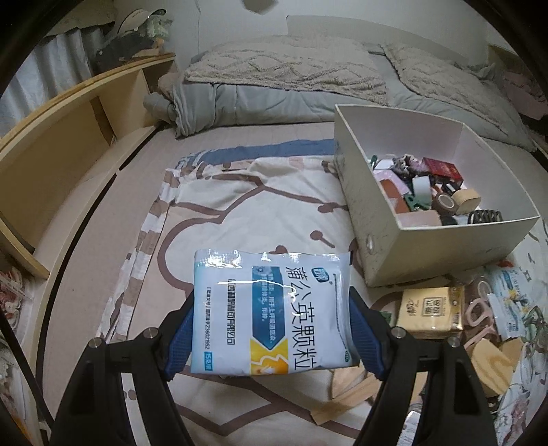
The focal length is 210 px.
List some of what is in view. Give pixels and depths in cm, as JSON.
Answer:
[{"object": "bedspread", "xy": [257, 213], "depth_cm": 31.8}, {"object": "tissue pack", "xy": [432, 310], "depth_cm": 15.4}, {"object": "blue-and-white medicine sachet", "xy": [272, 310], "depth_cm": 9.5}, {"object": "cartoon-print blanket", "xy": [240, 213], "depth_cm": 31.9}, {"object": "half-filled white box", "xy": [428, 254], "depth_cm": 16.4}]

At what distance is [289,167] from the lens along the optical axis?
0.358 meters

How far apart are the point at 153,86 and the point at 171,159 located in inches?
16.62

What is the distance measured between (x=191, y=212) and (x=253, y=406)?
273mm

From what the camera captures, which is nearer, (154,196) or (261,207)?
(261,207)

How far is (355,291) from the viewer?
0.344 ft

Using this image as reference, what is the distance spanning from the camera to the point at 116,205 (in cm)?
37.7

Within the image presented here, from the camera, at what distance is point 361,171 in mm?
213

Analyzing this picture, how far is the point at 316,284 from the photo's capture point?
4.14 inches

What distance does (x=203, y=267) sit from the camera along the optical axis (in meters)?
0.103

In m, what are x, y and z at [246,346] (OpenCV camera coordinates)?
(-0.012, 0.051, 0.085)

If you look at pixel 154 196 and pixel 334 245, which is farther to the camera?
pixel 154 196

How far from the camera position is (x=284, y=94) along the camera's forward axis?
1.749 feet

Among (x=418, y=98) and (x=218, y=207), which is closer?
(x=218, y=207)

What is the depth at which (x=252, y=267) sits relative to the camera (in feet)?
0.348

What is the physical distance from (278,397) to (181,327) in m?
0.145

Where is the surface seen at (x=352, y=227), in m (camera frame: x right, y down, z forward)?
(0.115, -0.010, 0.284)

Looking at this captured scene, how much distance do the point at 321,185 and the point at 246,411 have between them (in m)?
0.333
